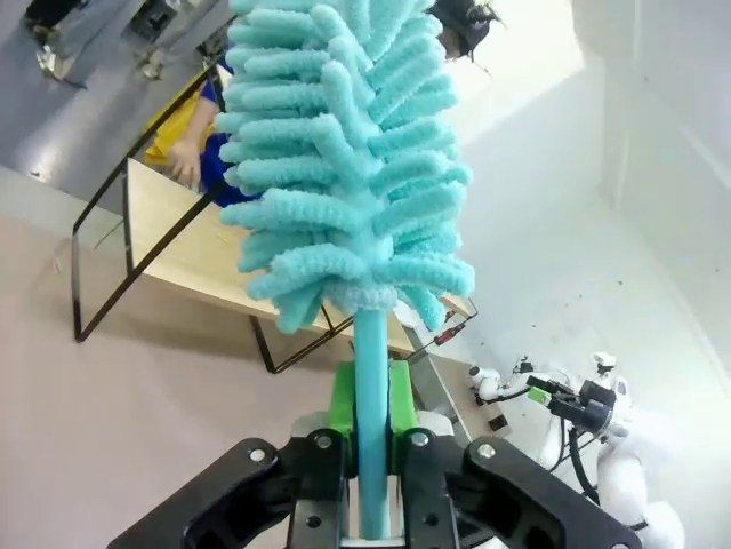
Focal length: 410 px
Query: Depth to pixel column 499, row 455, please. In cm, please.
Result: Depth: 9.7 cm.
Query: Answer this for the image: pixel column 478, row 308 closer to the camera than pixel column 634, row 41? True or false?
Result: false
Query: distance camera pixel column 150, row 265
In cm, please.
Result: Close to 42.7 cm.
Query: I want to know how far pixel column 241, row 320 is from the camera. In cm, please.
Result: 79.6 cm or so.
Query: the depth at pixel column 347, row 264 (cm)?
Result: Estimated at 10.6 cm.
Query: How far apart, point to point, are pixel column 241, row 320 and pixel column 347, row 264 (cm)?
Result: 73.6 cm
